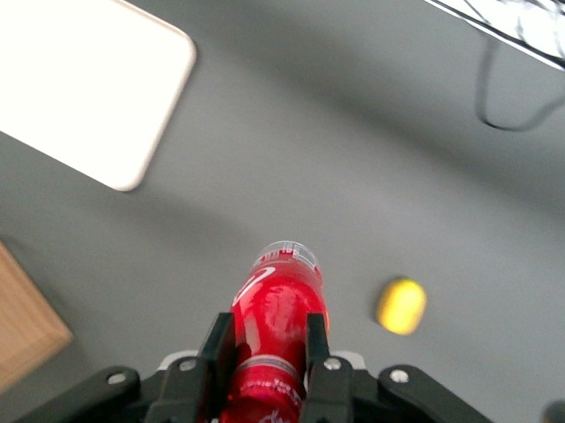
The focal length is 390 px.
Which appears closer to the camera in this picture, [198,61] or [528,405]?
[198,61]

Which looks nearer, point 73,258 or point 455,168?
point 455,168

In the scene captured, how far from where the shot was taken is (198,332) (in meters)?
0.643

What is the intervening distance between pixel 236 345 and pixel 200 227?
48.3 cm

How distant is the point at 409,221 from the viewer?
1.963 ft

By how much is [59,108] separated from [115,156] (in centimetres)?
11.4

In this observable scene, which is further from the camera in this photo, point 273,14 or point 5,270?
point 5,270

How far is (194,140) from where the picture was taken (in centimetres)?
59.8

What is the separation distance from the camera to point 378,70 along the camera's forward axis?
0.569 meters

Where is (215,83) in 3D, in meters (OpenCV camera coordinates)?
(-0.102, -0.197, 0.584)

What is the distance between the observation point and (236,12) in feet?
1.862

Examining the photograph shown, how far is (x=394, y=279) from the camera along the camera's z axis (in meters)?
0.613

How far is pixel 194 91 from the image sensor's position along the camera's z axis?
0.587 metres

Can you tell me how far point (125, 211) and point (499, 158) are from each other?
0.593 meters

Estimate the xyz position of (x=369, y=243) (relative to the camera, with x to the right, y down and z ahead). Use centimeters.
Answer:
(13.7, 5.0, 60.7)

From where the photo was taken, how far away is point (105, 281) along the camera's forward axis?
0.639 meters

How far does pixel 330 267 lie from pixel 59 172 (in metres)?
0.460

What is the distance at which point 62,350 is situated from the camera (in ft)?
2.167

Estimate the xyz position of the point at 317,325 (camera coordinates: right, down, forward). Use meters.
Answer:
(0.012, 0.040, 0.135)

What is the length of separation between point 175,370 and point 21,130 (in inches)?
25.78

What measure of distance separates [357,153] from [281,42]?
20.3 centimetres
